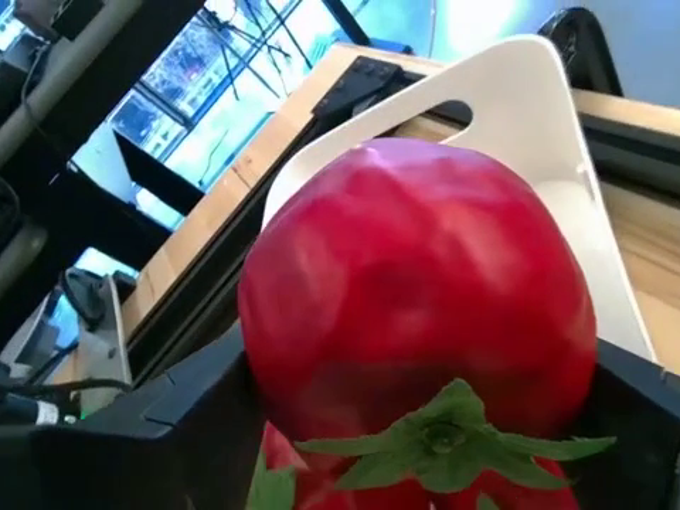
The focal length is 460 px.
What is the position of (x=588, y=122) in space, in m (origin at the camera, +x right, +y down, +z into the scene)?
(0.113, -0.060, 0.202)

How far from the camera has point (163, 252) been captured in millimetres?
468

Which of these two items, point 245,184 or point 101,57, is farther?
point 101,57

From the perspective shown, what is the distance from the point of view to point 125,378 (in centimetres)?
34.1

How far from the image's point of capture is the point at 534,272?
69mm

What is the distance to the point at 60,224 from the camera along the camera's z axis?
22.59 inches

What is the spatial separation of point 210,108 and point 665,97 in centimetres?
262.0

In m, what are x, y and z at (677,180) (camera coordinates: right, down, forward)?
(0.131, -0.029, 0.170)

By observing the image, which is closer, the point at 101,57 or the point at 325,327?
the point at 325,327

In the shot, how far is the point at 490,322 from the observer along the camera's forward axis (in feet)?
0.219

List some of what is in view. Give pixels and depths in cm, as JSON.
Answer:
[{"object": "red fruit", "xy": [421, 342], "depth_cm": 6.8}]

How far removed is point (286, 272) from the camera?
77 millimetres

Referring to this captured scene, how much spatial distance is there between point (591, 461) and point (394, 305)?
0.045 metres

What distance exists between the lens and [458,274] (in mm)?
67

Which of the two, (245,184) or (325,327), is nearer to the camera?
(325,327)

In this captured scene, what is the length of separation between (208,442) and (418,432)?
0.032 meters

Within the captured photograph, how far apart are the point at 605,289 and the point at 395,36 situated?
7.322 ft

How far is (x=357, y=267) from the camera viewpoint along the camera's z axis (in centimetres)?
7.0
